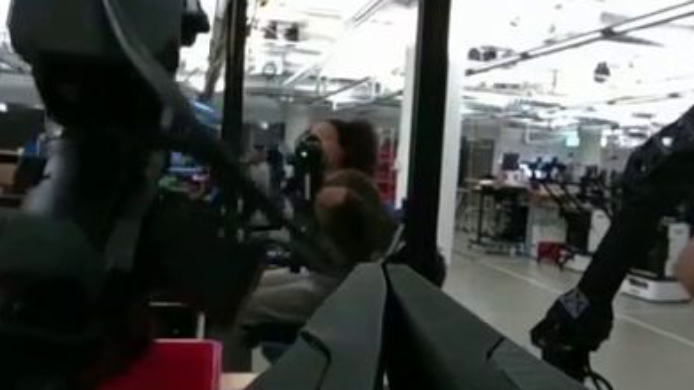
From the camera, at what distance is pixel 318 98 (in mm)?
5324

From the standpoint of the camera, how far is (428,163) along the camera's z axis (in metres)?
0.75

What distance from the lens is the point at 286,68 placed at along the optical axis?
534.0cm

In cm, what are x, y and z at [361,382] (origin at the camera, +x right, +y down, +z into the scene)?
(0.1, 2.0, 6.2)

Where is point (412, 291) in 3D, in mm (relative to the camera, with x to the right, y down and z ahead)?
(10, 15, 89)

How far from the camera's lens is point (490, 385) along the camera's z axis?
2.42 inches

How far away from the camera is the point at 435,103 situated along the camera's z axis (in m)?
0.74

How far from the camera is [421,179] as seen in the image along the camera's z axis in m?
0.75

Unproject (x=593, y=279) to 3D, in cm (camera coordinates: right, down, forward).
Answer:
(34.7, 11.9, 81.2)

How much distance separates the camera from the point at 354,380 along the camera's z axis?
0.202 feet

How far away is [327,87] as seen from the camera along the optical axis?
5.32 m

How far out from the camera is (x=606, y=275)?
79.6 centimetres
